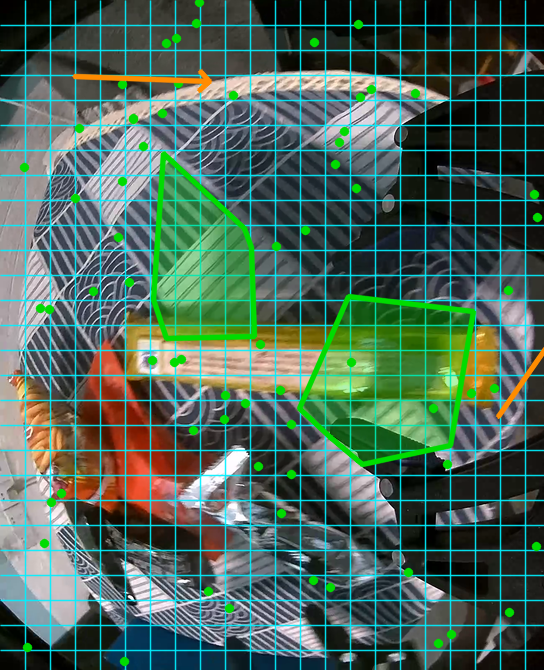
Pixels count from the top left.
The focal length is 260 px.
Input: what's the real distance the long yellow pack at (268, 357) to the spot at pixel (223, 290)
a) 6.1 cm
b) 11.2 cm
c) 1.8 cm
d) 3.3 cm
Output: a
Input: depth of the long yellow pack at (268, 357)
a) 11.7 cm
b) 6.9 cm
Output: a
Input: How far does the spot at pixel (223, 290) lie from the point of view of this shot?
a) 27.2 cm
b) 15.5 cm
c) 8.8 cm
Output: b
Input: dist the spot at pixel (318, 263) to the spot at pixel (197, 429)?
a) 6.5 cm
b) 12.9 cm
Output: b
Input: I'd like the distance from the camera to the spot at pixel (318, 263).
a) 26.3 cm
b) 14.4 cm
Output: b
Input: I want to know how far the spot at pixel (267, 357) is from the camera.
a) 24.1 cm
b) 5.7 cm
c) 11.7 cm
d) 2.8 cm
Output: c
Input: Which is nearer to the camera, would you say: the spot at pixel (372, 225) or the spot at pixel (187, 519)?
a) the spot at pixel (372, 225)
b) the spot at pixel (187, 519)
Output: a
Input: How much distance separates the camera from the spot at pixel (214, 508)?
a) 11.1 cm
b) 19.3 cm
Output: a
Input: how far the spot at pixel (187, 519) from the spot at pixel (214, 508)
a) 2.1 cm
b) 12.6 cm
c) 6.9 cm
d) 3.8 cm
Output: d
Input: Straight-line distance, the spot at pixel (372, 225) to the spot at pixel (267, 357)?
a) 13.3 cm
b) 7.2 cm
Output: b
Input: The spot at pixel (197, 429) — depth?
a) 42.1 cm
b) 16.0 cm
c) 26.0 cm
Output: b
